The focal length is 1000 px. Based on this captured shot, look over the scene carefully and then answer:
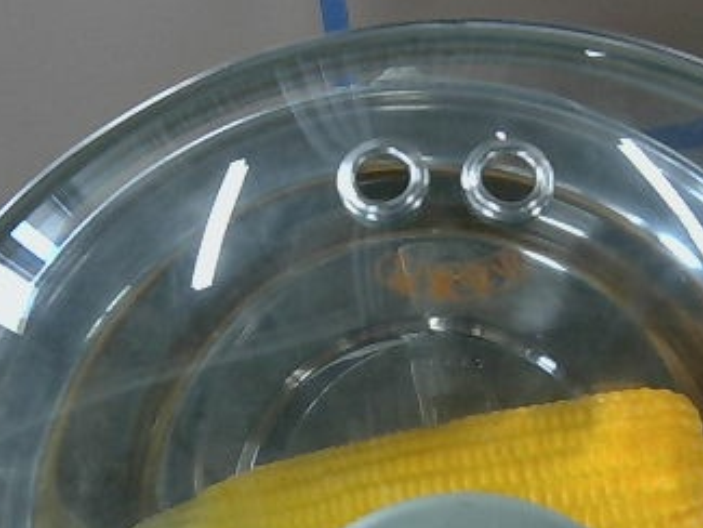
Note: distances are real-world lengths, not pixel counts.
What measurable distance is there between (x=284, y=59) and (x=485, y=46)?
0.040 meters

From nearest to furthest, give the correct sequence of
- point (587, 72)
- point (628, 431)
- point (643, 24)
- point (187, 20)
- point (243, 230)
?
point (587, 72)
point (243, 230)
point (628, 431)
point (643, 24)
point (187, 20)

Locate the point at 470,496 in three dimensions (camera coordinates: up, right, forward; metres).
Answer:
(-0.036, 0.018, 0.152)

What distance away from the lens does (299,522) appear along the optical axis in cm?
25.9

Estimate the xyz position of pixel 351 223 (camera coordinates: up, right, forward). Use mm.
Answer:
(9, 0, 227)

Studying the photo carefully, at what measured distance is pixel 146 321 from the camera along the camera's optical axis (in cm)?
22.7

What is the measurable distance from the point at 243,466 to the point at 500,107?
0.114 m

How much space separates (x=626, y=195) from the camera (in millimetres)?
214

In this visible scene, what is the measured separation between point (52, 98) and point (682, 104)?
28.2 cm

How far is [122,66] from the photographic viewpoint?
0.406 metres

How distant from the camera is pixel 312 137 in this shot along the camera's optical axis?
0.697 ft

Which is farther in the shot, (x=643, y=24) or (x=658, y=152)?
(x=643, y=24)

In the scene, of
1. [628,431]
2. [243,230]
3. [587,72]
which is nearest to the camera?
[587,72]

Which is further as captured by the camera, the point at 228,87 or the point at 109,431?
the point at 109,431

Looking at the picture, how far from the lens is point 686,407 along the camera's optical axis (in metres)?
0.256

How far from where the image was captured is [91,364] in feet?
0.737

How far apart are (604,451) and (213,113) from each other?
136 millimetres

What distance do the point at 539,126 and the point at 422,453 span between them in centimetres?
9.8

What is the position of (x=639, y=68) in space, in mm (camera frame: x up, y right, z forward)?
(39, 57, 197)

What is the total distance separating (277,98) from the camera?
206 mm

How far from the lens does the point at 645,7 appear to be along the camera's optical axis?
14.95 inches

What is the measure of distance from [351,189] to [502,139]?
0.035 metres

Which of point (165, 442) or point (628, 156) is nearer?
point (628, 156)
